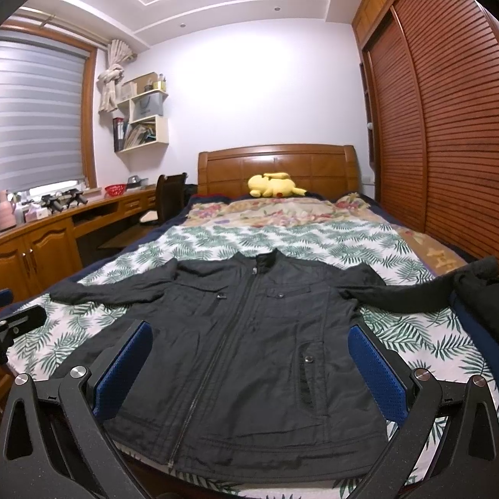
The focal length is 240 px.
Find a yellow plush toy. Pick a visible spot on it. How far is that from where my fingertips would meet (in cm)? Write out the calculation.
Where the fingertips would meet: at (251, 320), depth: about 12.9 cm
Yellow plush toy: at (268, 184), depth: about 182.9 cm
Forward = object depth - fingertip depth = 182.9 - 12.9 = 170.0 cm
Right of the fingertips: about 14.7 cm
Down from the fingertips: about -59.9 cm
Straight-line distance = sqrt(forward^2 + right^2 + down^2) = sqrt(170.0^2 + 14.7^2 + (-59.9)^2) = 180.8 cm
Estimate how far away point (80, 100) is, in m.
1.40
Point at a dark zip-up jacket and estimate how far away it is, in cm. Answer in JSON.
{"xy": [249, 387], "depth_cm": 29.5}
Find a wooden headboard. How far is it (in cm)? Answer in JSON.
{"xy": [326, 170], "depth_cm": 190.5}
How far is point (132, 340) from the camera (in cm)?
9.0
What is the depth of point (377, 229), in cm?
87.1
